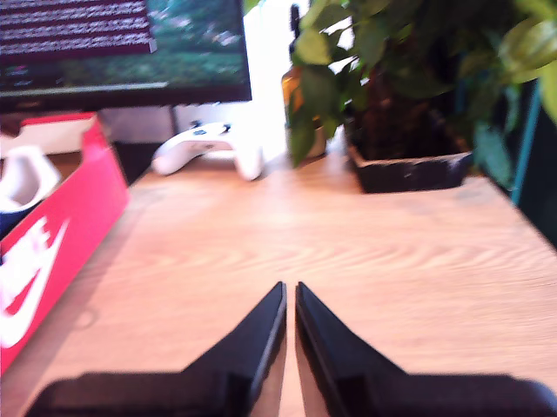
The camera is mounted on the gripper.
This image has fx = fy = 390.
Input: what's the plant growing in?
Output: a dark pot
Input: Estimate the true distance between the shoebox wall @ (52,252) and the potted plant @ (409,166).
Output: 35.3 cm
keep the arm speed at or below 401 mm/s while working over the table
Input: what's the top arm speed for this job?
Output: 401 mm/s
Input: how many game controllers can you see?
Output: just one
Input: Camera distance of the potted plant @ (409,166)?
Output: 43.1 cm
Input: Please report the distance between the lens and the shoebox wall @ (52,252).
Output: 33.1 cm
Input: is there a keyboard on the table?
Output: no, no keyboard
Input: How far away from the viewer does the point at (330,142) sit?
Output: 60.2 cm
